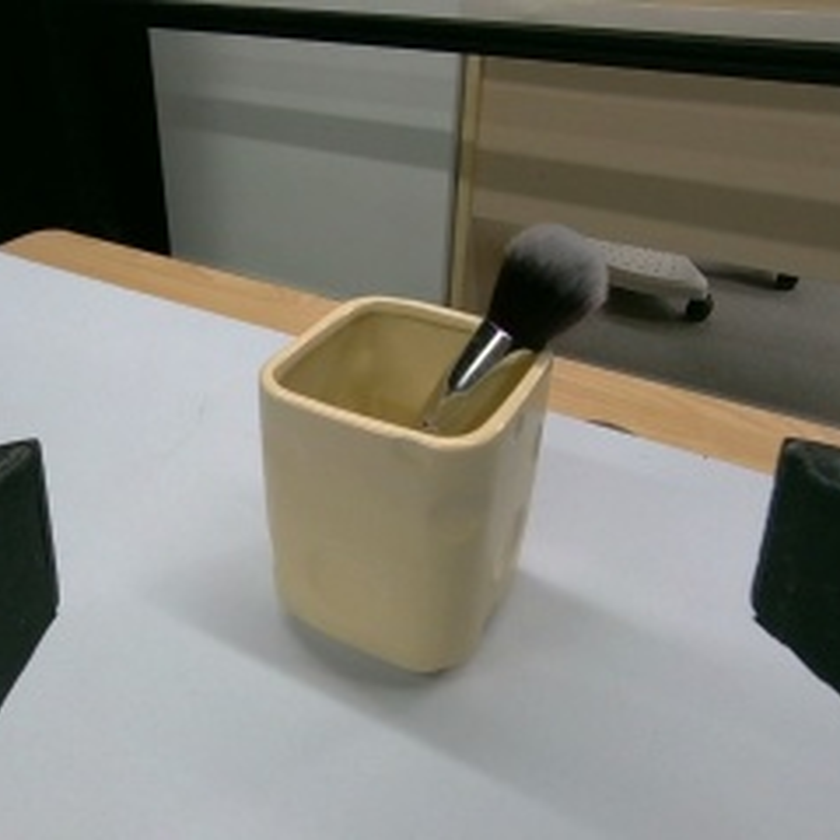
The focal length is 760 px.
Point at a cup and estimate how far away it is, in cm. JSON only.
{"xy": [404, 481], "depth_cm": 22.3}
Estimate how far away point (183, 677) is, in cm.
28.0
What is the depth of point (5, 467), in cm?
7.3
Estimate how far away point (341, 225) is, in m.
1.680
